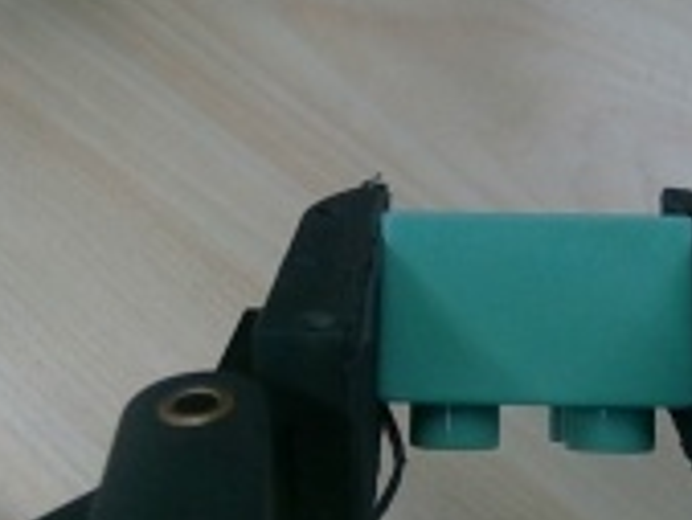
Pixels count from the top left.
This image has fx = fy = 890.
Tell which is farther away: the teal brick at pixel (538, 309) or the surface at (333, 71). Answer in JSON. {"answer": "surface at (333, 71)"}
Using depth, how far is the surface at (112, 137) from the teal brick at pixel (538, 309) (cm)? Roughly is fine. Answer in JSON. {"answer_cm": 14}
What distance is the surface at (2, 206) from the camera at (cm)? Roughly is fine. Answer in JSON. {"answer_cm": 20}
